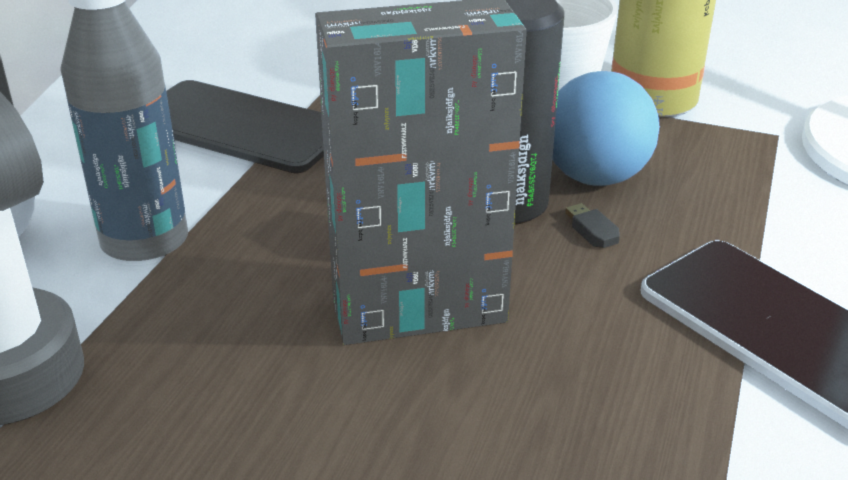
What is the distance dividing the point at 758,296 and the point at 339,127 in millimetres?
254

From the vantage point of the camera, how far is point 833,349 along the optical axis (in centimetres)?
52.5

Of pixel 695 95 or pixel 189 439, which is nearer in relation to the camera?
pixel 189 439

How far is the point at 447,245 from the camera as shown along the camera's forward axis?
0.515 metres

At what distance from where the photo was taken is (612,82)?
24.79 inches

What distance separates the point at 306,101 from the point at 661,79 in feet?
0.850

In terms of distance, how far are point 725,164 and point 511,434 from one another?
0.972ft

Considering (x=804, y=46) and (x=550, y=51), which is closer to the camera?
(x=550, y=51)

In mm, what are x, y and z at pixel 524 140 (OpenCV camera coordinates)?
(58, -57, 592)

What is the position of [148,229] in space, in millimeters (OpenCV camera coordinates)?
(-158, -6, 589)

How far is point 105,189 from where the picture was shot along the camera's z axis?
0.572 metres

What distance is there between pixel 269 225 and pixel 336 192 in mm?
157

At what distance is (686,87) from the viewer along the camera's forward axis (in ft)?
2.386

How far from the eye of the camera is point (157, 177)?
57.7 cm

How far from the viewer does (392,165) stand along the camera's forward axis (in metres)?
0.481

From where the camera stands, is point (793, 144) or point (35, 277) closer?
point (35, 277)

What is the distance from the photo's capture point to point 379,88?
0.457 metres
